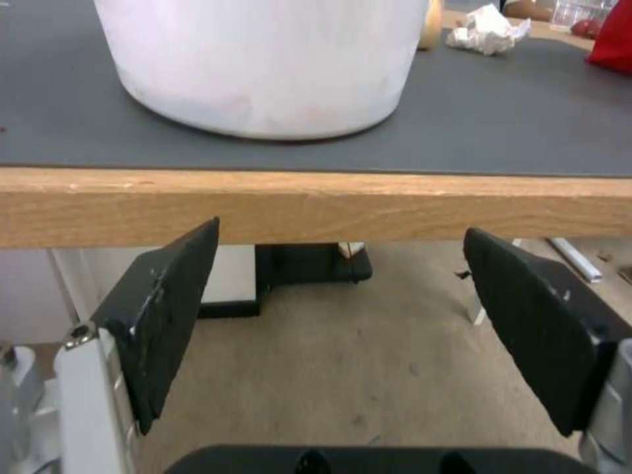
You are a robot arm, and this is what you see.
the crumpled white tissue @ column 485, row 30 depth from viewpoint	371 mm
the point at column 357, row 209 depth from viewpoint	149 mm
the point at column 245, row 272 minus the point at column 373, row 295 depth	-158 mm
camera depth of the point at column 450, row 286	1280 mm
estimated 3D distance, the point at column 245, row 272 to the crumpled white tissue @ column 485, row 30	832 mm
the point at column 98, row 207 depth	129 mm
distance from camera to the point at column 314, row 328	1064 mm
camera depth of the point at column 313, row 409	876 mm
